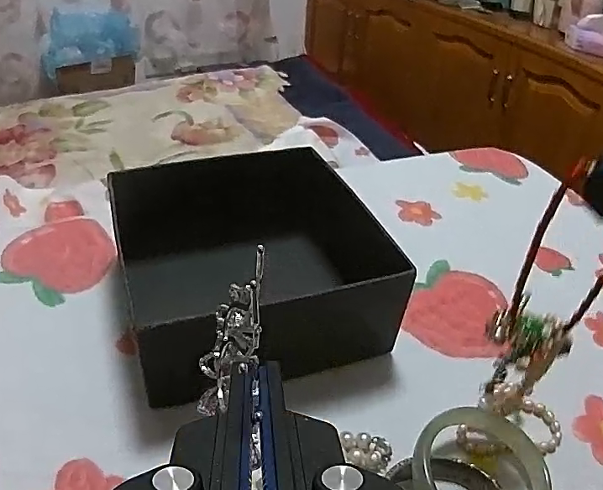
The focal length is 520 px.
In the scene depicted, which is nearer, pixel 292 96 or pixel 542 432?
pixel 542 432

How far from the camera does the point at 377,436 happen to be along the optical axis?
0.722 ft

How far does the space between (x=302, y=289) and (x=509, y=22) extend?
155.2 cm

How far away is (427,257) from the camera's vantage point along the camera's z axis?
13.33 inches

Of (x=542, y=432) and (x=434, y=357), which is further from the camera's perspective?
(x=434, y=357)

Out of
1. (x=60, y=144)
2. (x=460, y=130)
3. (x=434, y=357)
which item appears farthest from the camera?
(x=460, y=130)

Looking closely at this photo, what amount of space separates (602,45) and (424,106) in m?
0.69

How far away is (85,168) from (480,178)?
0.80 metres

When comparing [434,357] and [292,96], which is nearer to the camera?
[434,357]

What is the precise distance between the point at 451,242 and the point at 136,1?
6.322 feet

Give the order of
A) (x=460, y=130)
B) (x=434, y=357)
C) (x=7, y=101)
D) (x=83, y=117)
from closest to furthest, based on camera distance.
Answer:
(x=434, y=357) < (x=83, y=117) < (x=460, y=130) < (x=7, y=101)

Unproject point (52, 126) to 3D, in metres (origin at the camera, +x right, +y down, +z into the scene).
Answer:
(-0.586, -0.285, 1.102)

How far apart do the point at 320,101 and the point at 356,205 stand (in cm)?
107.0

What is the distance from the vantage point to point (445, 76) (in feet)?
5.29

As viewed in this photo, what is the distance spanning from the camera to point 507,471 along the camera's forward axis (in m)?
0.21

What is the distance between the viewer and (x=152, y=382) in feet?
0.69

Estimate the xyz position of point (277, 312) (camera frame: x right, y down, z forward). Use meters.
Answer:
(-0.010, 0.028, 0.212)

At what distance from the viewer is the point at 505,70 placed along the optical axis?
4.573 feet

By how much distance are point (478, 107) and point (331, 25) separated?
0.89 meters

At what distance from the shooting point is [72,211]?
776mm

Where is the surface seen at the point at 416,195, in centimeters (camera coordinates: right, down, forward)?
(9.0, -3.8, 39.9)

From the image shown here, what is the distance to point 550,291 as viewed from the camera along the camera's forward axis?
0.32m

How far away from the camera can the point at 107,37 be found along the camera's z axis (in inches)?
70.28
